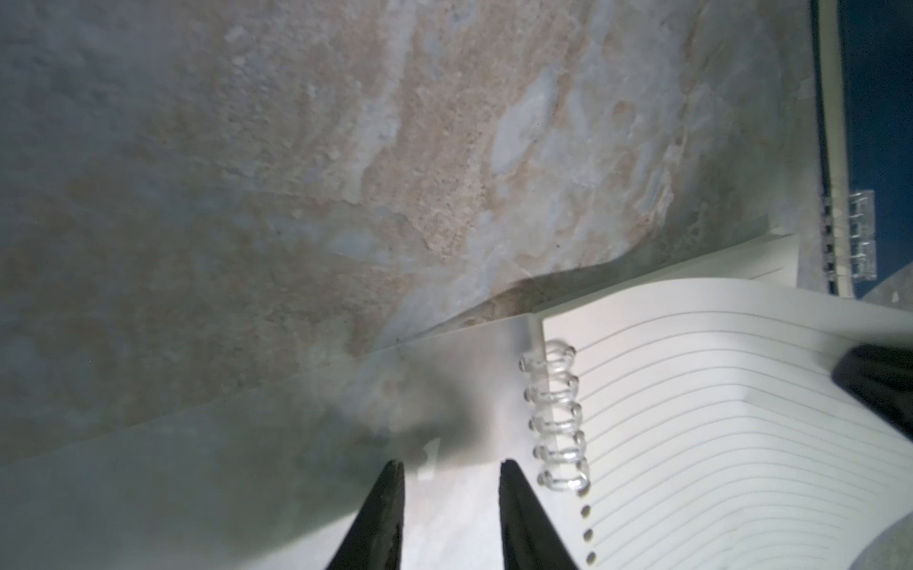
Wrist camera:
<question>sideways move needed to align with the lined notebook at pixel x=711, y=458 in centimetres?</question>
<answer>11.4 cm to the right</answer>
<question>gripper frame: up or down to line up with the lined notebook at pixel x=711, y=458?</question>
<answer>down</answer>
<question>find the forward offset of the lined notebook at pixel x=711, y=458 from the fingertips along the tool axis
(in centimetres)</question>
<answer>3.1 cm</answer>
